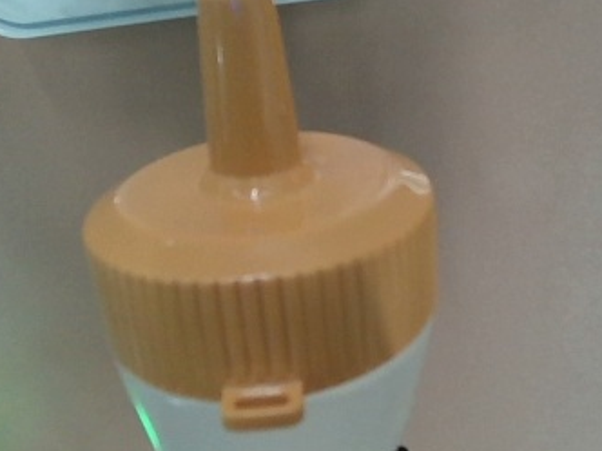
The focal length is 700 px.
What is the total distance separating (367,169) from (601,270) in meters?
0.224

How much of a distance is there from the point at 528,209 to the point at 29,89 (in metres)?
0.210

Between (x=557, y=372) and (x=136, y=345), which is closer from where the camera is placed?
(x=136, y=345)

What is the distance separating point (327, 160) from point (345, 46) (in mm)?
154

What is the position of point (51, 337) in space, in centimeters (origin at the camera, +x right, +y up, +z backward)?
(-13.6, -6.2, -39.4)

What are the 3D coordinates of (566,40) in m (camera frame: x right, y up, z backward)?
(0.093, 0.065, -0.238)

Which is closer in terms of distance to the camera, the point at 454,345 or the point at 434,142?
the point at 434,142

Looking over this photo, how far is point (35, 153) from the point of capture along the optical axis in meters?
0.314

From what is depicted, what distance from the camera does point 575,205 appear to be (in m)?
0.279

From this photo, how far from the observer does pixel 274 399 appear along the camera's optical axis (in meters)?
0.096

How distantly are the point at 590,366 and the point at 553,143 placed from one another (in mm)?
132

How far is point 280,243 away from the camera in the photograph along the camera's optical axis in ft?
0.311

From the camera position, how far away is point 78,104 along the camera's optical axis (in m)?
0.293

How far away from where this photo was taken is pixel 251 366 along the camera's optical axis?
95mm

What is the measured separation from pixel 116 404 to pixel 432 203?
9.69 inches

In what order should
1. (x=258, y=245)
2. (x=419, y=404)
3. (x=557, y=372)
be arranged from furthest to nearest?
1. (x=419, y=404)
2. (x=557, y=372)
3. (x=258, y=245)

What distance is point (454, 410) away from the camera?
37.5cm

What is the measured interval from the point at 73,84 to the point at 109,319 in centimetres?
20.4

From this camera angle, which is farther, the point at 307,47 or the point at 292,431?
the point at 307,47

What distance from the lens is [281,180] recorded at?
10.7cm

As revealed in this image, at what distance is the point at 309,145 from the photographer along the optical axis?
0.380 ft

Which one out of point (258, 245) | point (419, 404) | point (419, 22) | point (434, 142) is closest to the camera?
point (258, 245)

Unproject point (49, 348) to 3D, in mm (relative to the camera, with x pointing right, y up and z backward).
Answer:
(-139, -69, -402)
